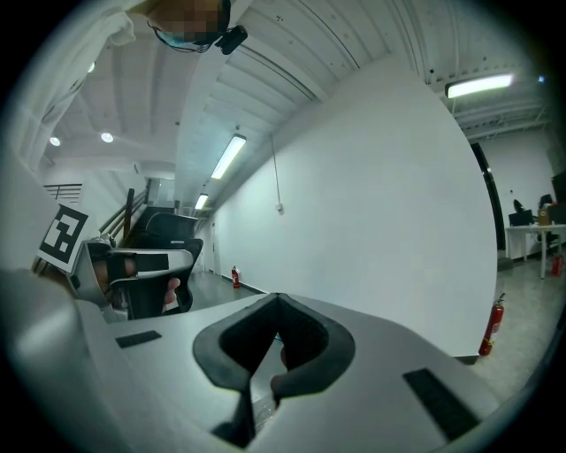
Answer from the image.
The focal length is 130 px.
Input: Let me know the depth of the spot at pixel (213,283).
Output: 2.88 m
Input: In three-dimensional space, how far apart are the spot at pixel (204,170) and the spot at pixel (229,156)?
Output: 1.09 m
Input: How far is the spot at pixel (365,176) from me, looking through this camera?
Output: 0.91 m
